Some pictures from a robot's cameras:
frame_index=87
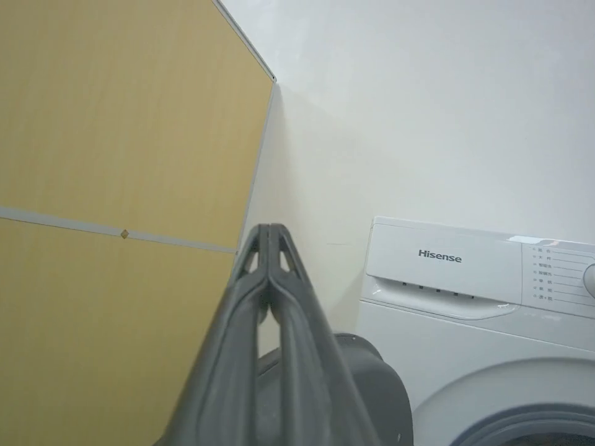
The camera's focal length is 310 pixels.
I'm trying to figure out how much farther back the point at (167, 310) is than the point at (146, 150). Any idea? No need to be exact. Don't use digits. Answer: One hundred sixty-two millimetres.
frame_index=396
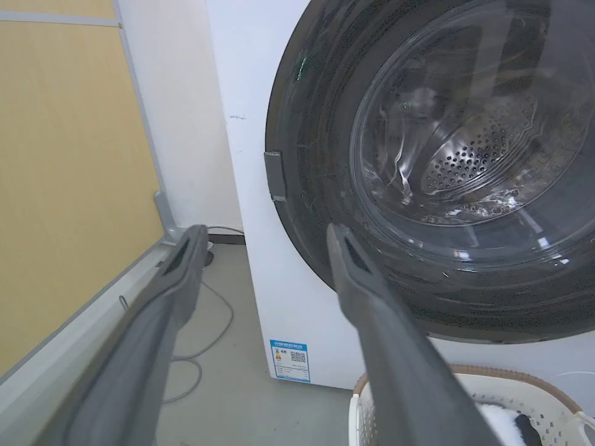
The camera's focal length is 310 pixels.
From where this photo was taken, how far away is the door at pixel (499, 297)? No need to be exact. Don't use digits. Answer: Three hundred ninety-four millimetres.
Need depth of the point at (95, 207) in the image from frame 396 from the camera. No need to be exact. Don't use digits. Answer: Eight hundred eighteen millimetres.
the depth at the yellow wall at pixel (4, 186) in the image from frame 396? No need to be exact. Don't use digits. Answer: Five hundred eighty-four millimetres.
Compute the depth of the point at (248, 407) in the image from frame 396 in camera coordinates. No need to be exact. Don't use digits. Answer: Six hundred seven millimetres.
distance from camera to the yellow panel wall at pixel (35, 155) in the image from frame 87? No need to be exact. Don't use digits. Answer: Four hundred ninety-eight millimetres.
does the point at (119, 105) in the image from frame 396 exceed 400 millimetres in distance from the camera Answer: Yes.
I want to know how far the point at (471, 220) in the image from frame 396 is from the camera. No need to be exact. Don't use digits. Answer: Four hundred twenty-six millimetres.
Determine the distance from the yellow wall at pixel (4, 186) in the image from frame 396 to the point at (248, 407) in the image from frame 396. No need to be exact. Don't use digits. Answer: Six hundred eighty-eight millimetres.
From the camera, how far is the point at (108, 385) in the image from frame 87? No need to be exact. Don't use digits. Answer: Seven hundred nineteen millimetres.
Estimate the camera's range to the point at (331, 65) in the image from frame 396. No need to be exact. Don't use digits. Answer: Three hundred ten millimetres.
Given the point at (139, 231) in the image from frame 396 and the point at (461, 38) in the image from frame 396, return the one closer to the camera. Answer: The point at (461, 38) in the image from frame 396.
